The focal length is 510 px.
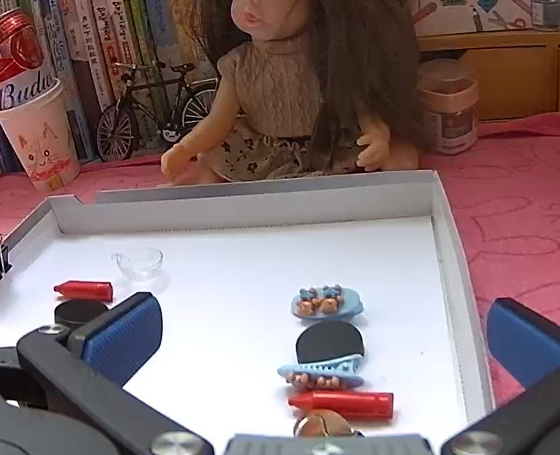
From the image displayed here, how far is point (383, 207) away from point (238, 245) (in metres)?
0.102

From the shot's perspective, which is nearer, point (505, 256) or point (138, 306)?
point (138, 306)

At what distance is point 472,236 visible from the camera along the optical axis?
317mm

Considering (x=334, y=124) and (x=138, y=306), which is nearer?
(x=138, y=306)

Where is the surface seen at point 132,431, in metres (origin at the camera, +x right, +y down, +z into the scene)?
(-0.020, 0.027, 0.063)

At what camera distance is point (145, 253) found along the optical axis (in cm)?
35.8

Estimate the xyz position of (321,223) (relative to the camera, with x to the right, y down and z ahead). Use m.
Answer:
(0.029, -0.003, 0.355)

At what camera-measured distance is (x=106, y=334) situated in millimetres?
104

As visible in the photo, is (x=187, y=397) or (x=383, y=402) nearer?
(x=383, y=402)

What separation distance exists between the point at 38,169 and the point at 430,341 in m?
0.416

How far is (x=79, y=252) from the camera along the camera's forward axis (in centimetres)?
37.4

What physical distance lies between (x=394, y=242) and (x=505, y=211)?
86 mm

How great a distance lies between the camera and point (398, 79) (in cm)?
36.6

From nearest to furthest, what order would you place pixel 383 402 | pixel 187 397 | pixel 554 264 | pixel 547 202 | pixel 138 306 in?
1. pixel 138 306
2. pixel 383 402
3. pixel 187 397
4. pixel 554 264
5. pixel 547 202

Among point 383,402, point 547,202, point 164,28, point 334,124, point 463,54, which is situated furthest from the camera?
point 164,28

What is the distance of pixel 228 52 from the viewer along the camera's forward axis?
1.372ft

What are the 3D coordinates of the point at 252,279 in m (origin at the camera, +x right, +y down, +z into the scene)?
(-0.017, 0.032, 0.316)

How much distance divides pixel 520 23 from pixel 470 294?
1.042 feet

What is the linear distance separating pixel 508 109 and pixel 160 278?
0.343 metres

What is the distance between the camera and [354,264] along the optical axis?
0.311 m

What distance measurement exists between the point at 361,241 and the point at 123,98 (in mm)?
317

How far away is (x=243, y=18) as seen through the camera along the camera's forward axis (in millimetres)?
367

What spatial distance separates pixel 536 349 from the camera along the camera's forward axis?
99mm
